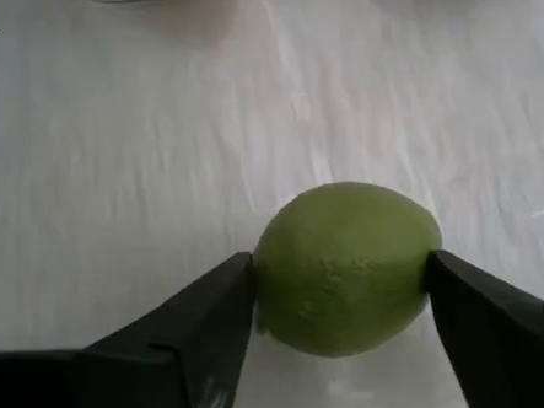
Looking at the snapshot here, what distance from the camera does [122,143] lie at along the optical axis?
14.7 centimetres

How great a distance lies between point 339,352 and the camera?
0.100 m

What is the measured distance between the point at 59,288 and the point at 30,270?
0.011 metres

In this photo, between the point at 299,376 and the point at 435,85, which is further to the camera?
the point at 435,85

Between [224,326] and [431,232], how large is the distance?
0.201ft

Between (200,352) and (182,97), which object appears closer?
(200,352)

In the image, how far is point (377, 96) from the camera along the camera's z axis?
151 millimetres

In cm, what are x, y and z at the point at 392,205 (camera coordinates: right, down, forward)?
(3.3, 0.0, 10.6)

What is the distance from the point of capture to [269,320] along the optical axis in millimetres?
104

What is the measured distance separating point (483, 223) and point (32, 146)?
0.164m

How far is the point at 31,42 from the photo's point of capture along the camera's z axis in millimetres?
154

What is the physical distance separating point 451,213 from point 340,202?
6.1 centimetres

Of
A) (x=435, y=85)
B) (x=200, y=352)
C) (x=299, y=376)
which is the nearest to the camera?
(x=200, y=352)

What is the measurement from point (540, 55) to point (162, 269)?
17.0cm

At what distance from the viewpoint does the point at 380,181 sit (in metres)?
0.145

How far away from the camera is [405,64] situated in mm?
154

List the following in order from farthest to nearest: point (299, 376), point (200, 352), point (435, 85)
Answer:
point (435, 85)
point (299, 376)
point (200, 352)

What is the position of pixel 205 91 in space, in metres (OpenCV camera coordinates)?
(-0.024, -0.042, 0.151)

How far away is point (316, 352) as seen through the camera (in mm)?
101

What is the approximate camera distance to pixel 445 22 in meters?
0.157

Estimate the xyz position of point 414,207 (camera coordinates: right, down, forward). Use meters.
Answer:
(0.040, 0.001, 0.109)

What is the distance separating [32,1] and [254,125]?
0.097m

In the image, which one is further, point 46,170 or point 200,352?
point 46,170
